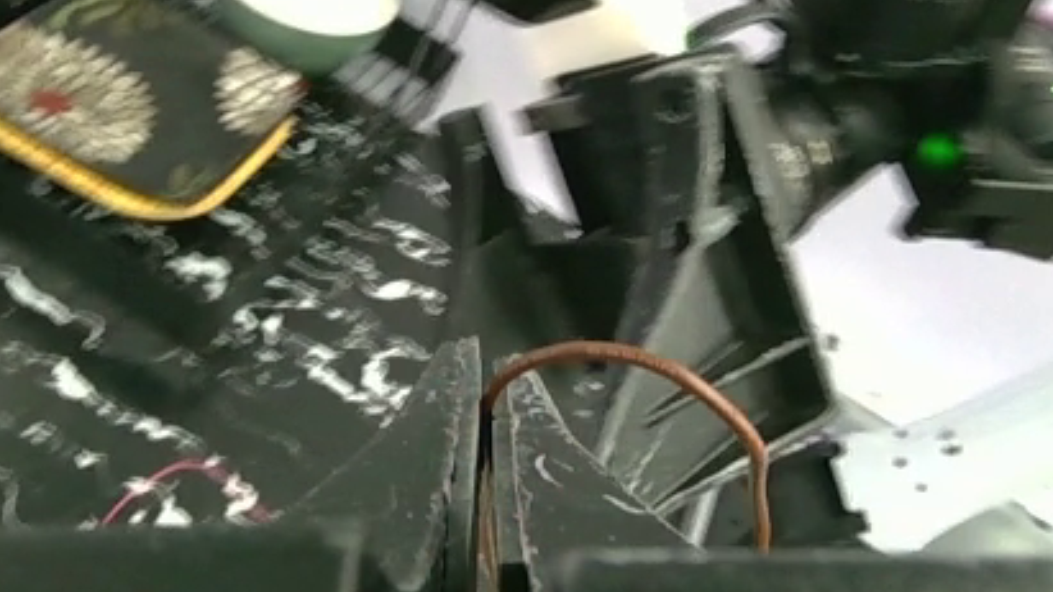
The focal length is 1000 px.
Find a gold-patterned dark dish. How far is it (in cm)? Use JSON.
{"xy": [111, 93], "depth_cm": 72.2}
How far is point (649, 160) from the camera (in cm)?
25.3
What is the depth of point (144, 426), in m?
0.61
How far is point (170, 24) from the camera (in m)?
0.79
